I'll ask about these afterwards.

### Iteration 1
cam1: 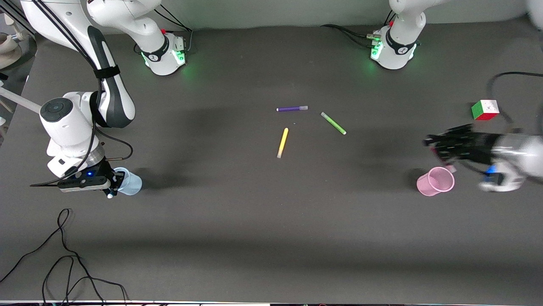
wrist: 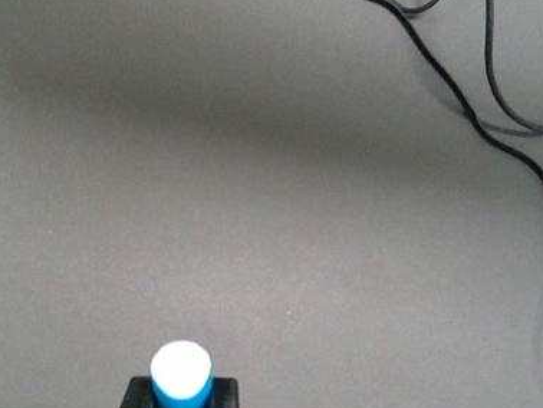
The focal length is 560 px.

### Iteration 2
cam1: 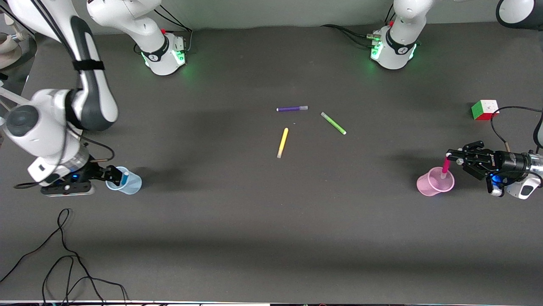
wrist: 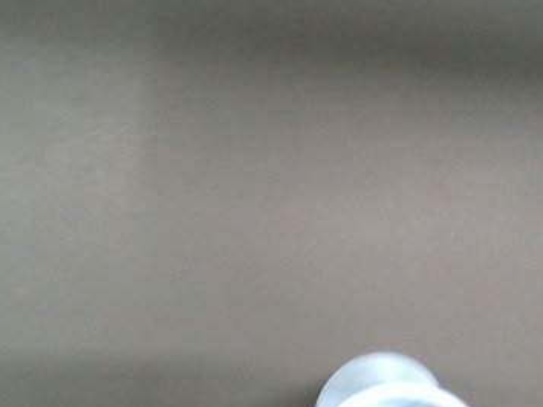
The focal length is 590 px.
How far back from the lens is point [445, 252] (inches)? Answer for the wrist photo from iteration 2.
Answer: 14.0 in.
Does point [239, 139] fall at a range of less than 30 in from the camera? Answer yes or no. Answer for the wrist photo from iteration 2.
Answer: Yes.
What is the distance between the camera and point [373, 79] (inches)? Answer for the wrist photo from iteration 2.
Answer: 14.5 in.
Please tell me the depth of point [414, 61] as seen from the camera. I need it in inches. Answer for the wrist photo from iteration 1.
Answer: 16.0 in.
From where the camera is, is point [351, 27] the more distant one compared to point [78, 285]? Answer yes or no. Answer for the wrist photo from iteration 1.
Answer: Yes.
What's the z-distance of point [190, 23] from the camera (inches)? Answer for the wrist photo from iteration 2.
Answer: 14.8 in.
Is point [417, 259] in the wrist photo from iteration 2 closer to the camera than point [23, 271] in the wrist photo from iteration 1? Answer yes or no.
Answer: No.
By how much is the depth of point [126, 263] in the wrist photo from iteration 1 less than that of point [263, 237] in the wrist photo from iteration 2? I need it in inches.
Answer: 2.0 in.
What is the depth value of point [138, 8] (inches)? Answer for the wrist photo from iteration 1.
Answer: 14.0 in.
